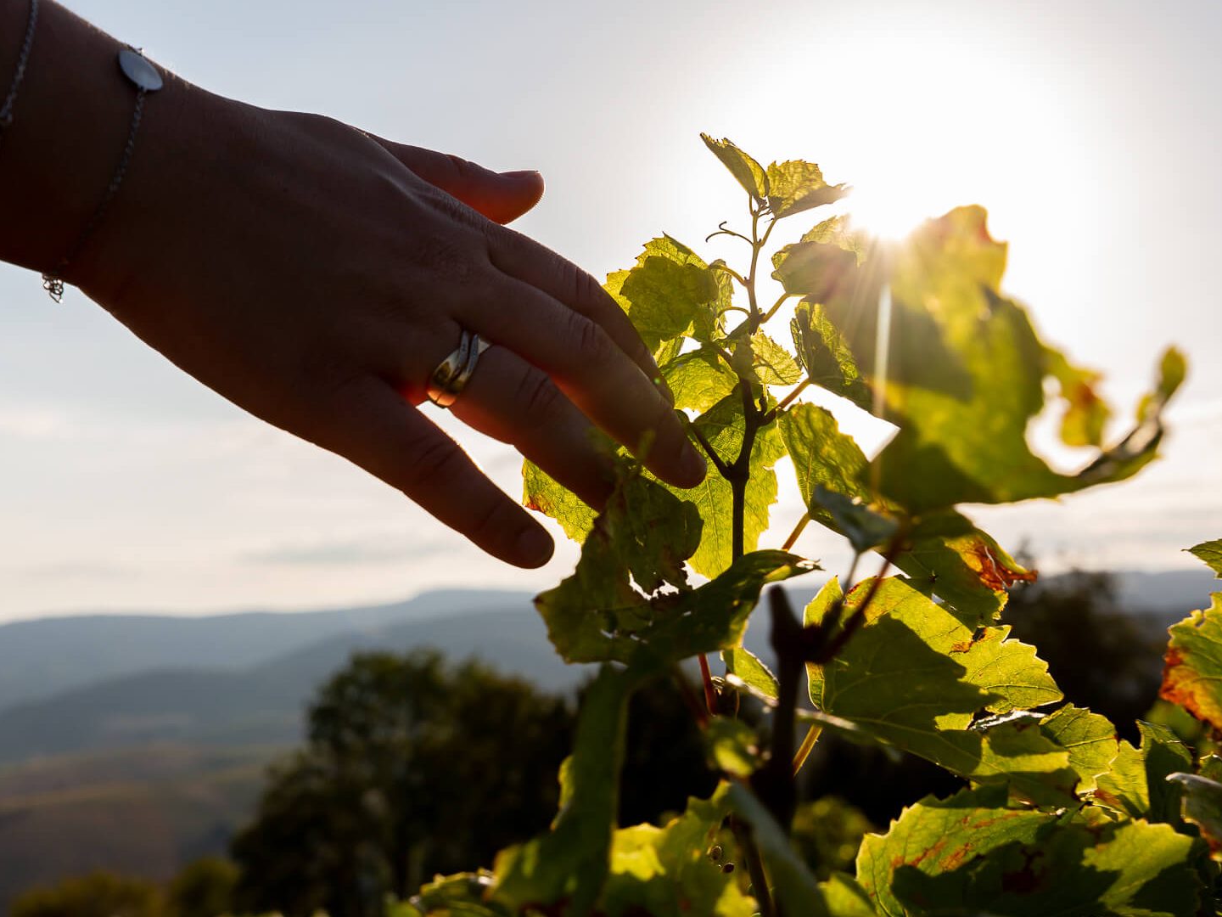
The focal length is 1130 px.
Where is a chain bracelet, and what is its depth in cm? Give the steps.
Position in the image: (143, 85)
Edges: (56, 300), (147, 62)
Size in pixels = √((147 − 56)² + (300 − 62)²) = 255 px
Actual size ≈ 6.5 cm
Distance from the camera = focal length × actual size / size in pixels = 1130 × 6.5 / 255 = 28.8 cm
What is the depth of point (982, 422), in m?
0.133
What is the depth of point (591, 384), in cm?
29.9
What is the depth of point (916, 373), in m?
0.134
